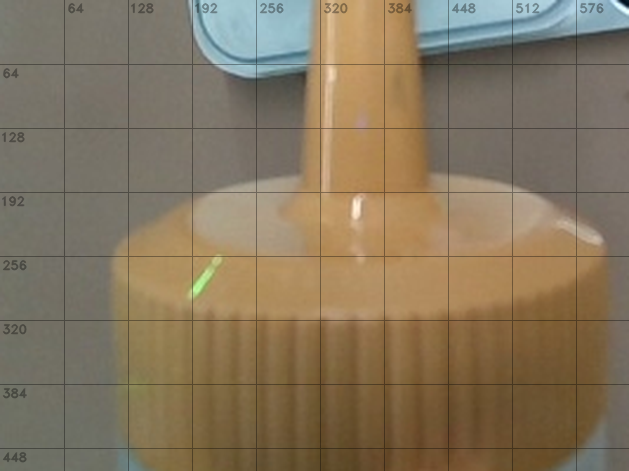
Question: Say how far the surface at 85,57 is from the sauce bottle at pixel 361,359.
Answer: 13.7 inches

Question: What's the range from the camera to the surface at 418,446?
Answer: 3.4 inches

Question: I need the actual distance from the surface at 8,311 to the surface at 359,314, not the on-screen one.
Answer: 15.6 inches

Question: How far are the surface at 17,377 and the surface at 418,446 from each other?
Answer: 15.6 inches

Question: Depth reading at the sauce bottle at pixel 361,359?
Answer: 3.2 inches

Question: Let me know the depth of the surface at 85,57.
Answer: 15.9 inches

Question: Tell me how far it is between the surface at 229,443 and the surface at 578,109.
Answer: 10.4 inches

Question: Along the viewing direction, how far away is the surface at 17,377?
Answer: 17.9 inches

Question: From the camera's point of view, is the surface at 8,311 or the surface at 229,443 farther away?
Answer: The surface at 8,311

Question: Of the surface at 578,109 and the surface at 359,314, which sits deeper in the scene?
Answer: The surface at 578,109

